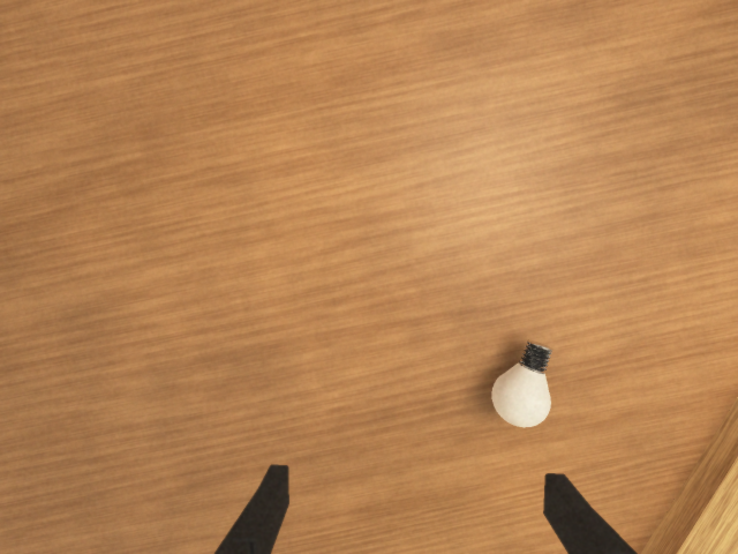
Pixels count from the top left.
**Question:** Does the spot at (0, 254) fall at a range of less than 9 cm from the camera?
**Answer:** no

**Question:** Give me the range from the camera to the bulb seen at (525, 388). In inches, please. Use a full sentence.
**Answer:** The camera is separated from the bulb seen at (525, 388) by 6.9 in.

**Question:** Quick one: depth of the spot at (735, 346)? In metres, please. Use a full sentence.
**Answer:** From where the picture was taken, the spot at (735, 346) is about 0.200 m away.

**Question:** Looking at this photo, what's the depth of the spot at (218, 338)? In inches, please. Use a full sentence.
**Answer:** The spot at (218, 338) lies at roughly 7.9 in from the camera.

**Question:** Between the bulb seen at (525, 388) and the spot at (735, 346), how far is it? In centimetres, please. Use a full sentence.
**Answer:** Measured point to point, the spot at (735, 346) and the bulb seen at (525, 388) are 13.7 cm apart.

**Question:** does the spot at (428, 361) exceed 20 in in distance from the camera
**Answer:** no

